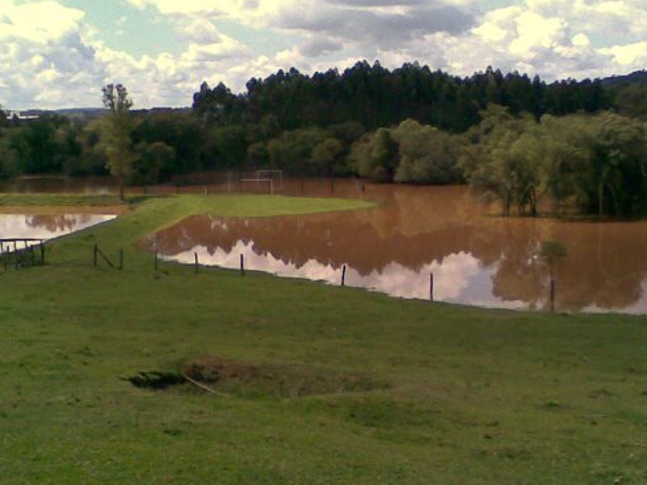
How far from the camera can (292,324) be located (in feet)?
72.7

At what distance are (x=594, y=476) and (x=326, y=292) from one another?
20309 mm

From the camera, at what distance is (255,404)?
42.1ft

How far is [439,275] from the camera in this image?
39.1 metres

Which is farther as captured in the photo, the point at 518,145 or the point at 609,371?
the point at 518,145

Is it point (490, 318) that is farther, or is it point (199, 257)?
point (199, 257)

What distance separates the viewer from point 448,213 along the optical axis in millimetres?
70668

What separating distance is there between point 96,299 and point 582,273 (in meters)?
24.3

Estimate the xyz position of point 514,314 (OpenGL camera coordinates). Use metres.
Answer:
(6.17, -2.31, -25.73)

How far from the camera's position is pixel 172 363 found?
51.2ft

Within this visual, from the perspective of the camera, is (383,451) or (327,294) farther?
(327,294)

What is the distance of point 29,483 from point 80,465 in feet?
2.21

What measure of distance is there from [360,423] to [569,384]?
5.51 m

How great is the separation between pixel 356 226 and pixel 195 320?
3958cm

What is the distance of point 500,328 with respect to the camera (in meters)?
22.7

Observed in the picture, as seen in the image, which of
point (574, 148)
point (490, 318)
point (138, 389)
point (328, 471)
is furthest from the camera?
point (574, 148)

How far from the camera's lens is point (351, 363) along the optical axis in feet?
55.1

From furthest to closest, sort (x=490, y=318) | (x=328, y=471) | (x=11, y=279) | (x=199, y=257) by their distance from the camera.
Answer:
1. (x=199, y=257)
2. (x=11, y=279)
3. (x=490, y=318)
4. (x=328, y=471)

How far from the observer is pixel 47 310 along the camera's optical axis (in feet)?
73.5

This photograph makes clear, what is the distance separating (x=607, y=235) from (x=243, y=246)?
24447 millimetres

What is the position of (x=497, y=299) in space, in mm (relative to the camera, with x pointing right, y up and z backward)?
(7054, -2318, -32400)

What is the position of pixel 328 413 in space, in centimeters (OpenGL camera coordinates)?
(8, -265, -1237)

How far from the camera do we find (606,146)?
2432 inches
